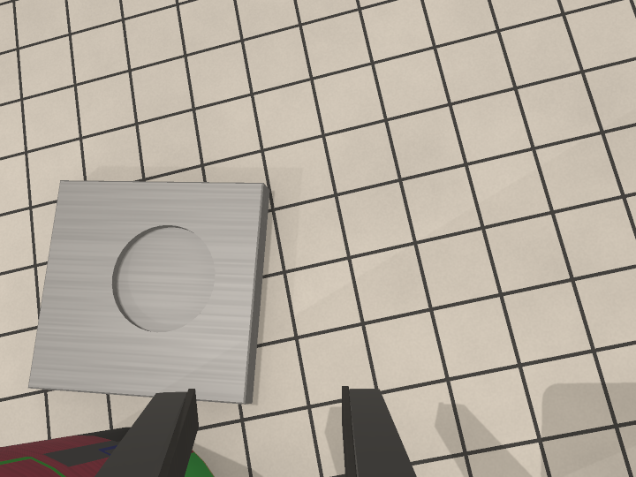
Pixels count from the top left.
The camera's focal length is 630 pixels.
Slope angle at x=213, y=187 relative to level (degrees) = 3°
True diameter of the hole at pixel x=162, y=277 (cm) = 4 centimetres
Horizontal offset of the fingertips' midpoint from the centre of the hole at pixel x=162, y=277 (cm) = 7 centimetres
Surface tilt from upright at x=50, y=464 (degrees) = 0°
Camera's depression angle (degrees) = 74°
